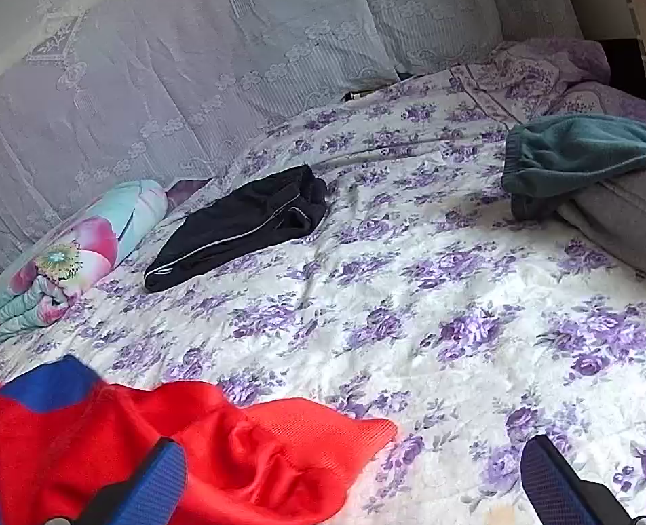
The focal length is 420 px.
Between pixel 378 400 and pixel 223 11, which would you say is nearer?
pixel 378 400

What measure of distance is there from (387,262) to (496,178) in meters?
0.22

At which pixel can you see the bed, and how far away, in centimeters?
(488,377), 20.6 centimeters

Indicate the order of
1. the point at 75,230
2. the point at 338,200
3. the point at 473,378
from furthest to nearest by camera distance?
the point at 75,230
the point at 338,200
the point at 473,378

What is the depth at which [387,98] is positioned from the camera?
76.0 cm

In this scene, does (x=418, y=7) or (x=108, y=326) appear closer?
(x=108, y=326)

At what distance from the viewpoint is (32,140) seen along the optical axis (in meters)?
0.88

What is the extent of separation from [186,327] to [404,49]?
0.67 metres

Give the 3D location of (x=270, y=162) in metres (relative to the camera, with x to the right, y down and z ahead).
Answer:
(-0.103, -0.196, 0.796)

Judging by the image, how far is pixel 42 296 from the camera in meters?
0.62

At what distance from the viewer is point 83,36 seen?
789 millimetres

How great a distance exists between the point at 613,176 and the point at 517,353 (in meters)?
0.17

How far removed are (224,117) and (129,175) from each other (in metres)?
0.29

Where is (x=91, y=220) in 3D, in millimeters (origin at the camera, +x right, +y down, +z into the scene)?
(-455, -97, 735)

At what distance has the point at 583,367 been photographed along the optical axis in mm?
178

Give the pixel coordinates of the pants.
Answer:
(136, 458)

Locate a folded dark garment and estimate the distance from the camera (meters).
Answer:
[237, 235], 0.549 meters

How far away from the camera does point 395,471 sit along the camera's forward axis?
0.17 m

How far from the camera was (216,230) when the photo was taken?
60.0 centimetres

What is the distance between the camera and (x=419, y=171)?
1.917 ft
